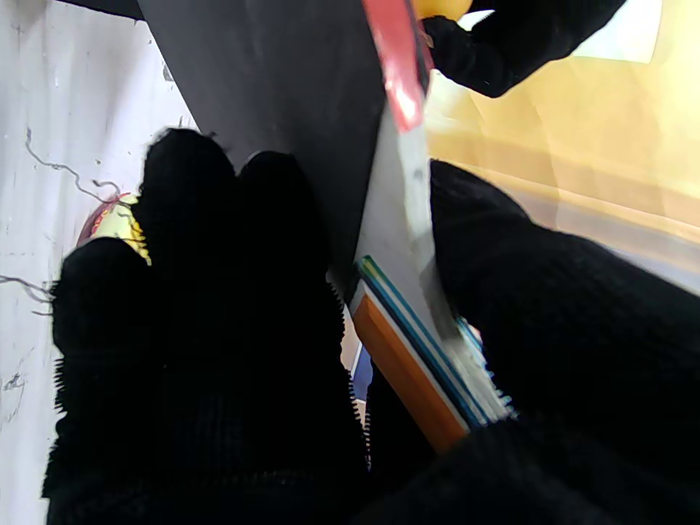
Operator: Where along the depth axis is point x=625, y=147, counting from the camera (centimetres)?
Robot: 58.3 cm
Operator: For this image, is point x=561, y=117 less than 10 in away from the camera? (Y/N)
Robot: N
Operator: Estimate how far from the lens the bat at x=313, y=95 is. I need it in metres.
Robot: 0.082 m
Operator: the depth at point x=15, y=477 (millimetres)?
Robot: 284 mm
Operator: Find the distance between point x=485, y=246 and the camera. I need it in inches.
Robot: 3.0 in
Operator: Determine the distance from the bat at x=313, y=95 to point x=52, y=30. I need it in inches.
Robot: 9.0 in
